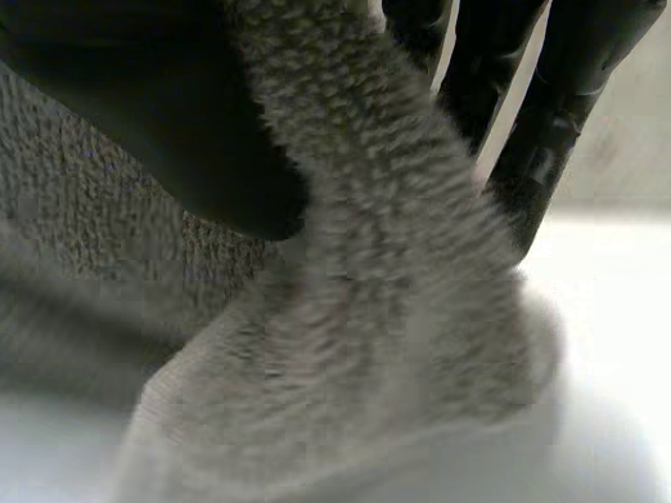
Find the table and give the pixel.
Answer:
(656,338)

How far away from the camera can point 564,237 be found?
503mm

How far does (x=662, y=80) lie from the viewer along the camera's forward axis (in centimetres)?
50.7

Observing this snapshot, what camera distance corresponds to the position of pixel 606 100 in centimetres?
53.3

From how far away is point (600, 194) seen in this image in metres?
0.561

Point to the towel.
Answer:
[360,338]

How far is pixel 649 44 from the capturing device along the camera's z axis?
503 mm
